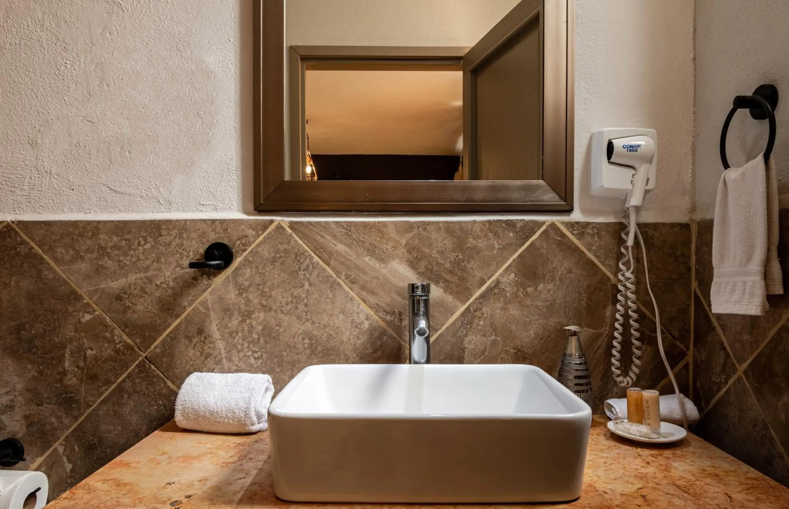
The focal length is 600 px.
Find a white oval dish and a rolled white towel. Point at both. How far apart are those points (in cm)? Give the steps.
White oval dish: pixel (664, 429), depth ≈ 109.6 cm
Rolled white towel: pixel (224, 402), depth ≈ 110.2 cm
Gap in the image plane ≈ 80.9 cm
Depth gap = 110.2 - 109.6 = 0.6 cm
Total distance = √(gap in the image plane² + depth gap²) = √(80.9² + 0.6²) = 80.9 cm
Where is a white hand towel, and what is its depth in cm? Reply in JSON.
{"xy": [741, 241], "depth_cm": 101.0}
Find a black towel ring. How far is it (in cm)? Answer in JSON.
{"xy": [757, 112], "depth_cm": 104.0}
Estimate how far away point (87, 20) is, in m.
1.25
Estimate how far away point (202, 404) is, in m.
1.11
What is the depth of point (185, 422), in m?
1.12
